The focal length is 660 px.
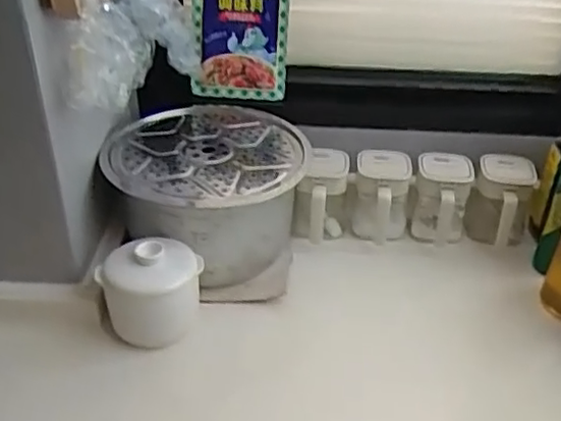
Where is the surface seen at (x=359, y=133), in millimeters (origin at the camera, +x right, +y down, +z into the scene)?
(114, -110, 934)

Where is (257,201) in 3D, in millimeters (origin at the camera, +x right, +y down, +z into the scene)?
(-26, -10, 747)

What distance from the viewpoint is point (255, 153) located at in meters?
0.830

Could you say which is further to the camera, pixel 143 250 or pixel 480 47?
pixel 480 47

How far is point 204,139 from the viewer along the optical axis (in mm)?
850

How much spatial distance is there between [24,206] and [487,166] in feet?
1.961

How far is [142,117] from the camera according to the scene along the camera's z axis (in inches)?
35.54

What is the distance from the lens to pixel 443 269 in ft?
2.909

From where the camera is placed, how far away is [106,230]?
83.7 cm

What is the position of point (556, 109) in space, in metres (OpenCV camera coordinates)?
(0.397, -0.145, 0.929)

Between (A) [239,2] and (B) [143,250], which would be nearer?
(B) [143,250]

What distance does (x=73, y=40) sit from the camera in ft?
2.028

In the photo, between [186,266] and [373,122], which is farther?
[373,122]

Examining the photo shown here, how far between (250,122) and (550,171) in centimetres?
42.0

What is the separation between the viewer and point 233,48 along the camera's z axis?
3.051 feet

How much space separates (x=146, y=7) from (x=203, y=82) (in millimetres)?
187

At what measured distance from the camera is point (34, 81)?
2.084 ft

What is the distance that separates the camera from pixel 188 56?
2.792ft

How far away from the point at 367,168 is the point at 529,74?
0.311m

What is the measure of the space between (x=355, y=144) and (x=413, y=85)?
128mm

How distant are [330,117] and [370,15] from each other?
150 millimetres
